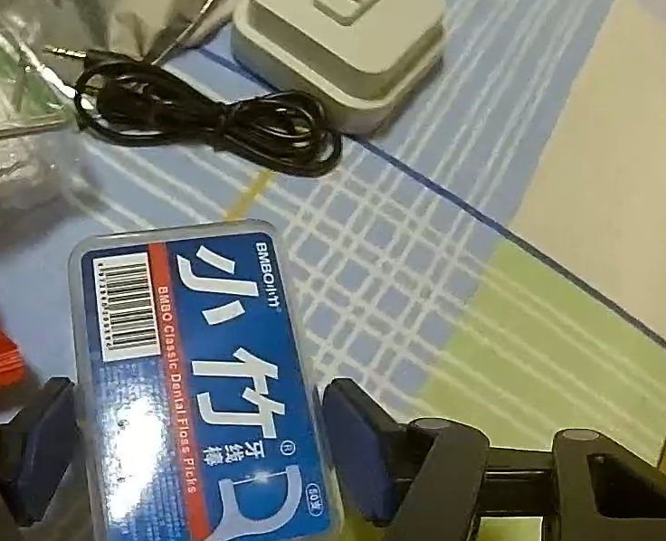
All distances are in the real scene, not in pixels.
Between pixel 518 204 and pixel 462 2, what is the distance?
0.316 feet

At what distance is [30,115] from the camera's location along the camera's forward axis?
0.567 feet

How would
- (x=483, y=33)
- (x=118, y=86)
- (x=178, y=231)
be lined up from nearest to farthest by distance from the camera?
1. (x=178, y=231)
2. (x=118, y=86)
3. (x=483, y=33)

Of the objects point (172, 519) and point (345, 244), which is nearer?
point (172, 519)

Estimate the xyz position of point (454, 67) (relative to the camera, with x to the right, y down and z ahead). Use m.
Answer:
(0.048, -0.076, 0.250)

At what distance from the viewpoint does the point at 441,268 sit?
21.1 cm

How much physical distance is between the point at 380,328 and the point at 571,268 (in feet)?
0.25

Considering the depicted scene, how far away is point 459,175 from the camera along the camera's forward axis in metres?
0.23

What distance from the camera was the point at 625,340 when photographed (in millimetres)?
218

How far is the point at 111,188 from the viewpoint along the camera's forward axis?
19.7 centimetres

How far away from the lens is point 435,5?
0.729 feet

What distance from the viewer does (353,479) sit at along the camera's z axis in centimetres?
11.4

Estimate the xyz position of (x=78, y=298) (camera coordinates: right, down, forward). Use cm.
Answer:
(-5.1, 0.6, 13.0)

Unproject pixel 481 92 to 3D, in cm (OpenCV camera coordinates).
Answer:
(5.8, -6.6, 24.7)

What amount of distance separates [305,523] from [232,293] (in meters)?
0.05

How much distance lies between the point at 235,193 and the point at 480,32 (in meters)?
0.13

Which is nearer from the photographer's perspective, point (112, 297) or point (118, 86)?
point (112, 297)

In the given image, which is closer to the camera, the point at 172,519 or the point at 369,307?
the point at 172,519

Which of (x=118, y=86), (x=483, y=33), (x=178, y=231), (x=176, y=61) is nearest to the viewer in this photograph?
(x=178, y=231)

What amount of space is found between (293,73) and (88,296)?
4.52 inches

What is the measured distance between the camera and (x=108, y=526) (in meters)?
0.12

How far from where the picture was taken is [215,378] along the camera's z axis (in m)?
0.13

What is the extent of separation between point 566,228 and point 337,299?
0.295 feet
